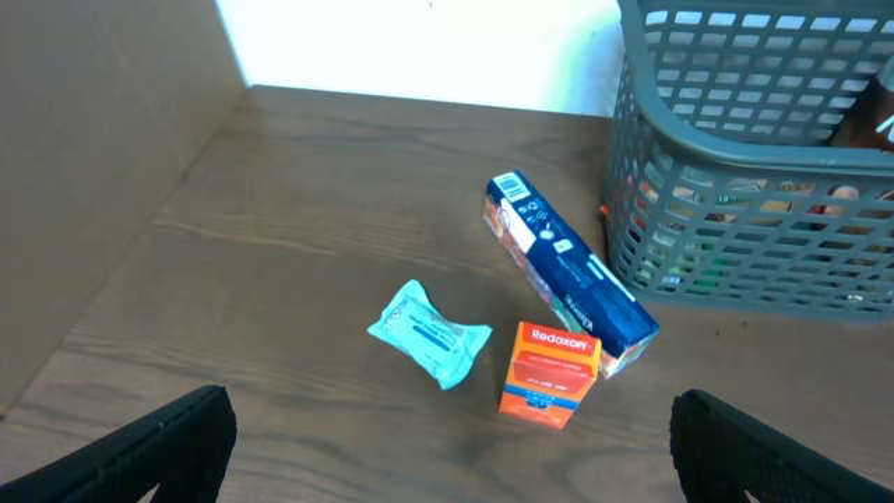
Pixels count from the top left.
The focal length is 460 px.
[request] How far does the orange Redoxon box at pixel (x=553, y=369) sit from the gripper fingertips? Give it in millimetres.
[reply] Approximately 288 mm
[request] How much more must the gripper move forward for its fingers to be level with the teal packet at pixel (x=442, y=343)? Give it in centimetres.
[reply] Approximately 32.4 cm
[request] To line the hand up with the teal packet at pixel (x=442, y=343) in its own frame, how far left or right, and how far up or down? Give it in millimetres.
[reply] Left by 9 mm; down by 230 mm
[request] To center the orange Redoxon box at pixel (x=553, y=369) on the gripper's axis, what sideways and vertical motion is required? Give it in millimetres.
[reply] Right by 83 mm; down by 173 mm
